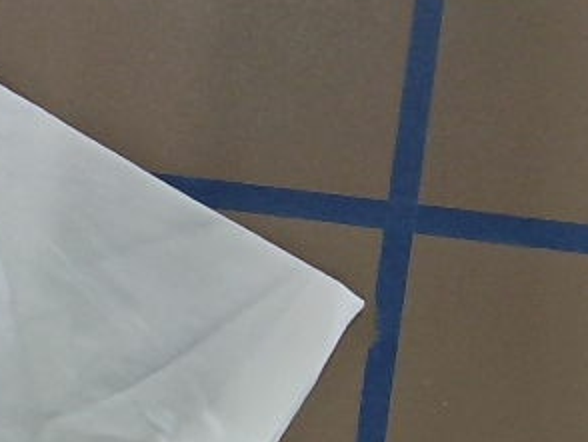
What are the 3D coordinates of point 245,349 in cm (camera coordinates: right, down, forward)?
(-1.7, 4.4, 31.8)

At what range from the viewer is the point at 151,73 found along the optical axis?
0.33 meters

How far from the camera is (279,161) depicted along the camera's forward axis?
0.33 metres

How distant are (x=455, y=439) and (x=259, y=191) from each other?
0.356 feet

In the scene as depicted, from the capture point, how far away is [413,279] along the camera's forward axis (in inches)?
12.87

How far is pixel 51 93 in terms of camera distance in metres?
0.33

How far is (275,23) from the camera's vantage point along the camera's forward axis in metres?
0.34

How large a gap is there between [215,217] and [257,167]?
0.075 ft

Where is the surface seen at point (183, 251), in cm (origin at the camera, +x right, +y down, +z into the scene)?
(-3.9, 1.0, 32.3)

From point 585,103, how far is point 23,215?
0.649ft

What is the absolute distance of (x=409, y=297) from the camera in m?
0.33

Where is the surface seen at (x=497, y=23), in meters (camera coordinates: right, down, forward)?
(0.069, -0.067, 0.341)

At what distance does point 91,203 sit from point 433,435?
0.14m

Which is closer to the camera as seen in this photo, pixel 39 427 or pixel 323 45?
pixel 39 427

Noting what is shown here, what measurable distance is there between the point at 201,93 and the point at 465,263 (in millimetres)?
109

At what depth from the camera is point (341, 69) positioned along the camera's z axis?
33.6 centimetres

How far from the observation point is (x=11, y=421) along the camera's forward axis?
31.0 centimetres

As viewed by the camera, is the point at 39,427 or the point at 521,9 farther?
the point at 521,9

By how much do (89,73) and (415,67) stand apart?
114mm

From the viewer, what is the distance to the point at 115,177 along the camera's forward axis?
32.5 cm
